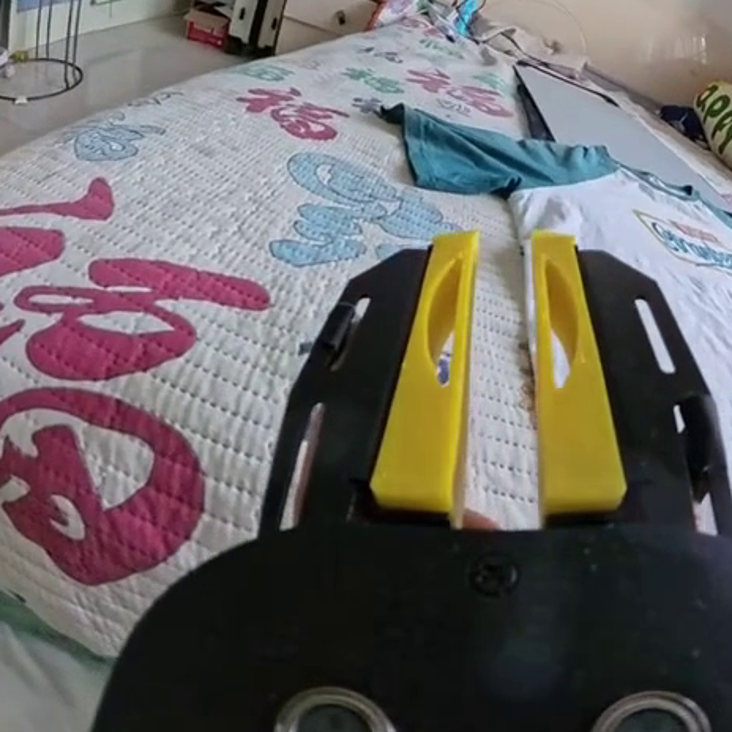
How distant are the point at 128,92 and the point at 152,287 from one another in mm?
2278

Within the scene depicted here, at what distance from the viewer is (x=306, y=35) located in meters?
2.244

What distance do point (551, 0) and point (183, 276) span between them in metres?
3.294

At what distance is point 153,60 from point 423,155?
100.80 inches

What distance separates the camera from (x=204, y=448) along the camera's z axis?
0.893 feet

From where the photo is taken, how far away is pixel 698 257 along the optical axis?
0.609 metres

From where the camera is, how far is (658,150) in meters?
1.219

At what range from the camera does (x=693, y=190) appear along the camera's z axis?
0.864 meters

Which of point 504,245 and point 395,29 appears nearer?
point 504,245

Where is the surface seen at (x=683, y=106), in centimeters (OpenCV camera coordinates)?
(233.1, -186.3, 230.6)

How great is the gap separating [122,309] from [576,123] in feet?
4.232

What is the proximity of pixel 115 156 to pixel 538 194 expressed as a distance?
582 millimetres

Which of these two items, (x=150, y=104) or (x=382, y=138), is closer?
(x=150, y=104)

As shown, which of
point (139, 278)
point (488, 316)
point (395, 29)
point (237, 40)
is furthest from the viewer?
point (237, 40)

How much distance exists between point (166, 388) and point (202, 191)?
9.21 inches

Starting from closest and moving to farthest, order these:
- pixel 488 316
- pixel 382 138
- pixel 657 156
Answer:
pixel 488 316 → pixel 382 138 → pixel 657 156

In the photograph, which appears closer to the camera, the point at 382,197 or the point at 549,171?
the point at 382,197

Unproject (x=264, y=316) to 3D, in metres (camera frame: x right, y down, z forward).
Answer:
(-0.079, -0.035, 0.348)

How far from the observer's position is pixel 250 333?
334 millimetres

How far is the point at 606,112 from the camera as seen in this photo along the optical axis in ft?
4.800

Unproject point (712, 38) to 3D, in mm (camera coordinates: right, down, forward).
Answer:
(2465, -2318, 1916)

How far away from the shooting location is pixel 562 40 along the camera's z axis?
7.573 ft

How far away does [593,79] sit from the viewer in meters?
2.240
